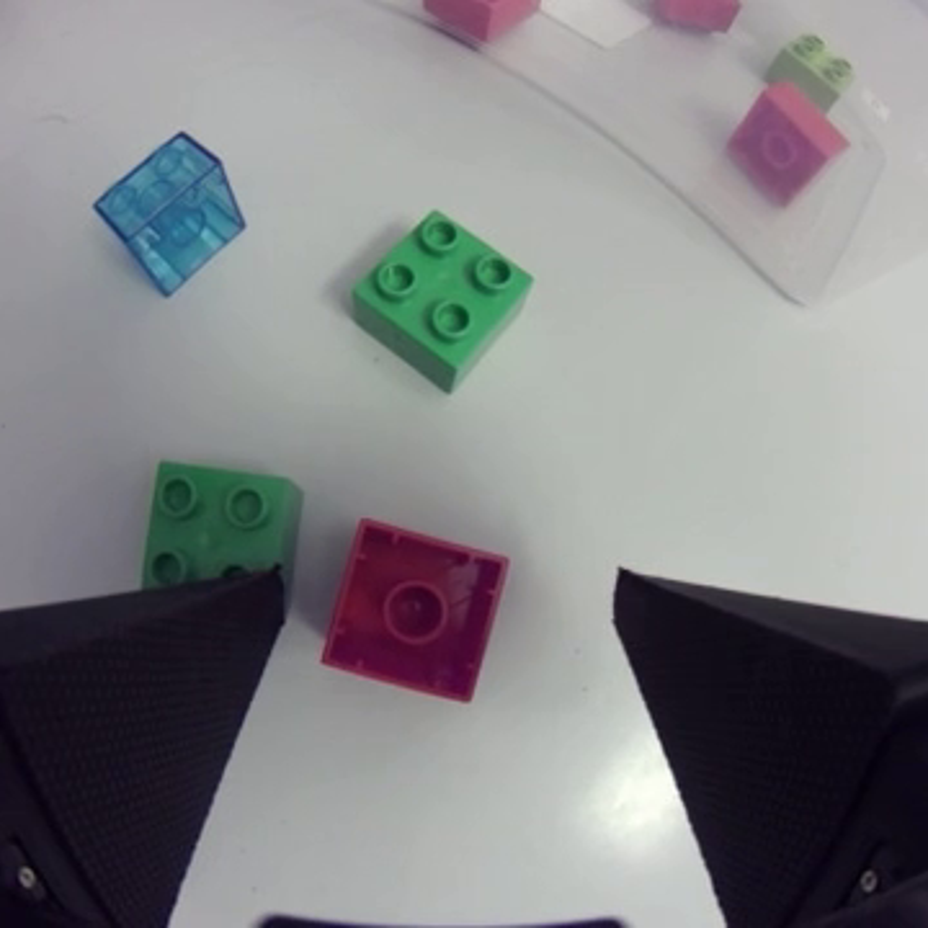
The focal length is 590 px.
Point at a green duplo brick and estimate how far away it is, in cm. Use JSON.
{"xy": [442, 295], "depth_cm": 13.5}
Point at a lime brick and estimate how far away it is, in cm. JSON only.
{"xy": [808, 65], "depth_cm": 10.1}
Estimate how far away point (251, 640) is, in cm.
8.9
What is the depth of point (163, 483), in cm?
11.6
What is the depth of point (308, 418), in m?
0.14
